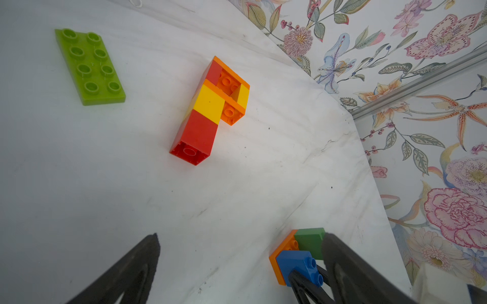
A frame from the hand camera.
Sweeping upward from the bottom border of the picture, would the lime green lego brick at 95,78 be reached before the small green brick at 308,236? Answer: No.
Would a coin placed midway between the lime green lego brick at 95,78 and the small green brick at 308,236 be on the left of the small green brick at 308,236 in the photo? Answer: Yes.
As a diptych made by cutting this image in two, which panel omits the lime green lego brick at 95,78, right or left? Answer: Right.
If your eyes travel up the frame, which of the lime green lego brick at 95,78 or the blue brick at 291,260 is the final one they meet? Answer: The lime green lego brick.
